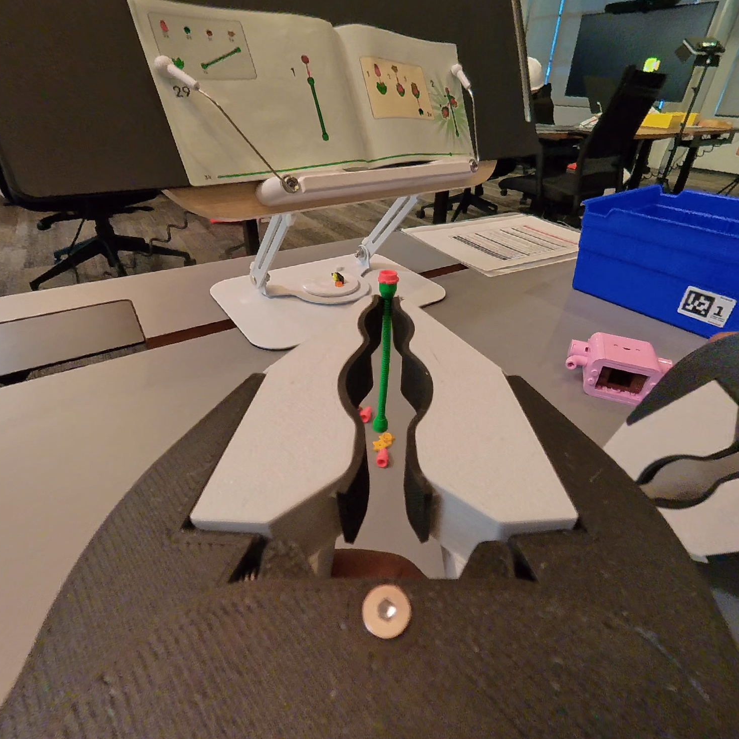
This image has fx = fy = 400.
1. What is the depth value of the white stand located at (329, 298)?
I'd estimate 16.5 inches.
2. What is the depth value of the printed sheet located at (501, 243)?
I'd estimate 23.8 inches.
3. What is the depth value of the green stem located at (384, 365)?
I'd estimate 6.6 inches.
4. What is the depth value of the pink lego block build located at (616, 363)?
I'd estimate 11.2 inches.
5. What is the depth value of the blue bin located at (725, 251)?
I'd estimate 13.1 inches.
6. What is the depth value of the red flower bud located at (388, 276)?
I'd estimate 5.2 inches.
